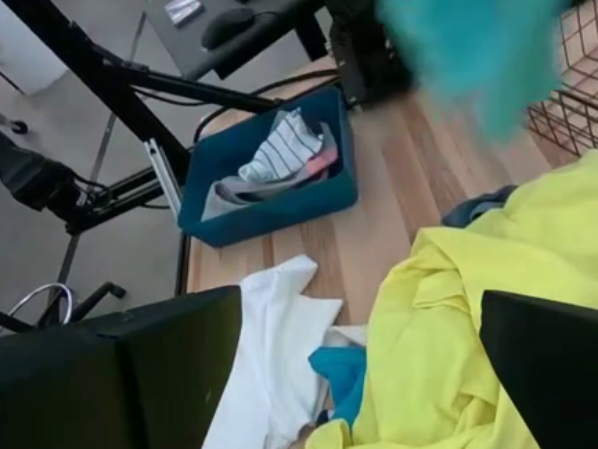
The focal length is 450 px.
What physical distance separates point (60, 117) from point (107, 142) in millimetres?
1042

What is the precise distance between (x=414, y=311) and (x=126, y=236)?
7.281 ft

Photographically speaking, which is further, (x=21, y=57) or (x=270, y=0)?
(x=21, y=57)

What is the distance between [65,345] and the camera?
5.5 cm

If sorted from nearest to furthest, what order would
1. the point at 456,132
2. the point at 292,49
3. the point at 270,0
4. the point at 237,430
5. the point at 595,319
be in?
the point at 595,319, the point at 237,430, the point at 456,132, the point at 270,0, the point at 292,49

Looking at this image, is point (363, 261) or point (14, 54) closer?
point (363, 261)

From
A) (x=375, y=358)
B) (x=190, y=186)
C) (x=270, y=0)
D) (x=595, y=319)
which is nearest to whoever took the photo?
(x=595, y=319)

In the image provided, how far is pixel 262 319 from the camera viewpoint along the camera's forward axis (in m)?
0.540

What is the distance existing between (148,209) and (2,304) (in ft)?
3.262

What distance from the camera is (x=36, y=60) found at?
429.2 cm

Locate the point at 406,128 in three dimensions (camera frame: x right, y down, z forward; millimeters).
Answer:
(153, -136, 631)

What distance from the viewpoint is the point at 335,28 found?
798 mm

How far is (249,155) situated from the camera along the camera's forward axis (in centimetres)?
75.4

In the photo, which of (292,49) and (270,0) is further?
(292,49)

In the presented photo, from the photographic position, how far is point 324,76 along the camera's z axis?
2.636 ft

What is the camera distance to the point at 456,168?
1.804ft

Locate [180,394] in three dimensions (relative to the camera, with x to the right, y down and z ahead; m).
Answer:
(-0.020, 0.029, 0.076)

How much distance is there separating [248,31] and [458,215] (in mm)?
638

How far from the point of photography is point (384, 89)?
681 millimetres

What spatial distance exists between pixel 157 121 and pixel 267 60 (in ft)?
5.400

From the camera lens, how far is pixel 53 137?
3.714m

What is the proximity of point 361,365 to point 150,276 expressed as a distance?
71.99 inches

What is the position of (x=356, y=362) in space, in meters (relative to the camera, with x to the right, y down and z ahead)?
(0.055, 0.132, 0.424)
